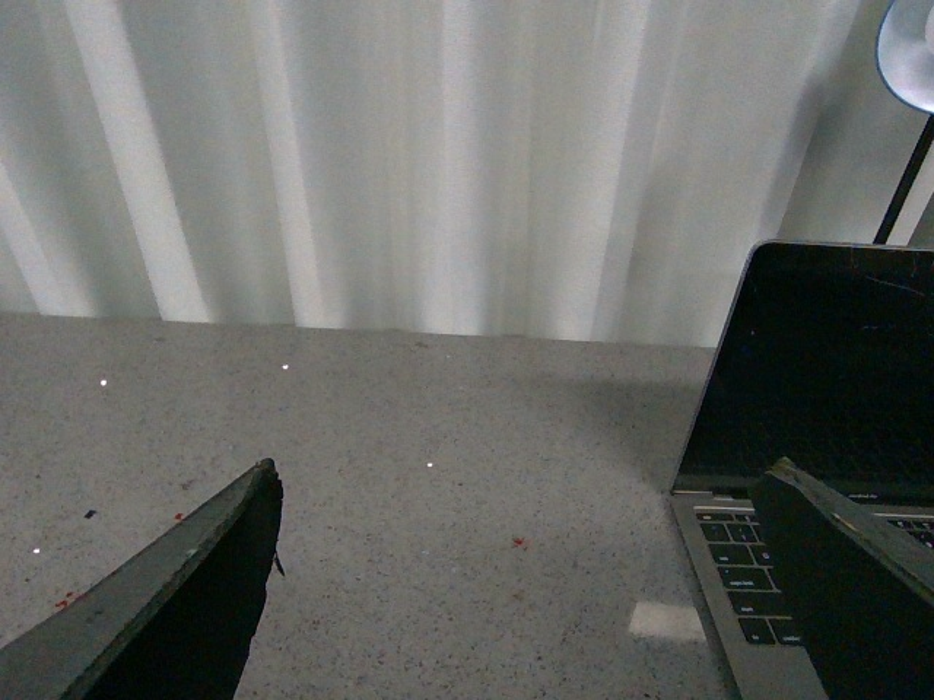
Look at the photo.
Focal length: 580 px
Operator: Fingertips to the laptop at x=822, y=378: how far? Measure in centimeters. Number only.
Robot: 34
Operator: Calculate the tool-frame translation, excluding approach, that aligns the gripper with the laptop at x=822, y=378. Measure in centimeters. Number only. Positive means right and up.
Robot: 22, -13
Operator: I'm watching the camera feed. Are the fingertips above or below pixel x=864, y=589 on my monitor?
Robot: above
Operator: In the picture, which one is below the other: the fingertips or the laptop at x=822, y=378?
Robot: the fingertips
